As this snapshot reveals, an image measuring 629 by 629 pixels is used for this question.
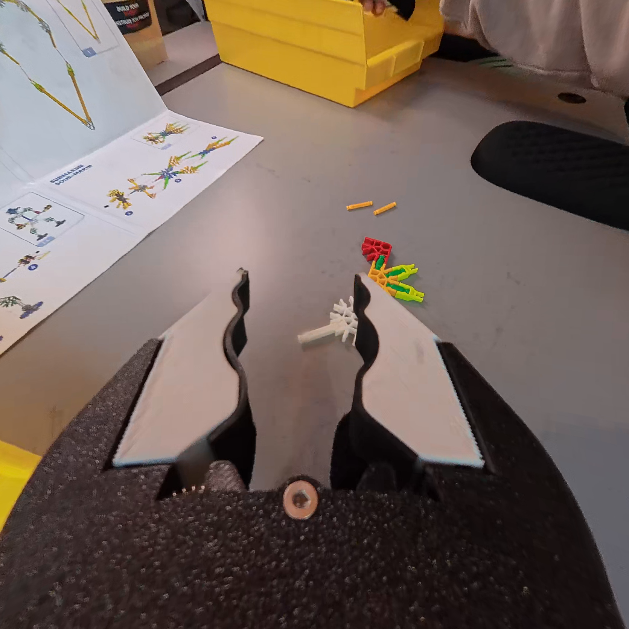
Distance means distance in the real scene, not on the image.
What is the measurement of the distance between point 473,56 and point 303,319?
601 millimetres

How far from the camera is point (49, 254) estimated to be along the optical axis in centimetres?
23.8

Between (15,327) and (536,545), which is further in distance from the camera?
(15,327)

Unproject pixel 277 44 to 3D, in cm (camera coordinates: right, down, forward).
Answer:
(-5.2, -36.6, 40.0)

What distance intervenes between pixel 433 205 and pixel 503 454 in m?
0.271

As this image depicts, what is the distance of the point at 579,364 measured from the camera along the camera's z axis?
0.202 meters

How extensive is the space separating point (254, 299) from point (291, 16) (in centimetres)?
37.7

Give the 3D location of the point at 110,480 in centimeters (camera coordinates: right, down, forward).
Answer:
(-4.0, 3.2, 5.8)

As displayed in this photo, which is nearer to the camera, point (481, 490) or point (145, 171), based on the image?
point (481, 490)

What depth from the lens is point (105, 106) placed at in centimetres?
32.0

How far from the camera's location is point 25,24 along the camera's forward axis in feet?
0.844

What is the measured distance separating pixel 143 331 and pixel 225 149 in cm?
23.9

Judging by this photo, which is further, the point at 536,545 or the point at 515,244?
the point at 515,244

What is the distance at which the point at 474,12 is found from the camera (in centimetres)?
33.3

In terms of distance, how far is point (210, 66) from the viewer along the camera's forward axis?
472mm

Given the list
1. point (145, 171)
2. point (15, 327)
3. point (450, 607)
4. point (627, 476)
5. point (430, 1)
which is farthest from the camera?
point (430, 1)

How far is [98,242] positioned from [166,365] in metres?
0.230

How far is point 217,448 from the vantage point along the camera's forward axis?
0.219 feet

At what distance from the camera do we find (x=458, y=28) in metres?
0.471

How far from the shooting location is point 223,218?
0.270m

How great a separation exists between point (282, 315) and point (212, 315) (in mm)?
112

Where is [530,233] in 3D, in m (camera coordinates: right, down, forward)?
(0.189, -0.072, 0.272)

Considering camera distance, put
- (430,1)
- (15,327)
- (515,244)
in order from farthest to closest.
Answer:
(430,1) > (515,244) > (15,327)
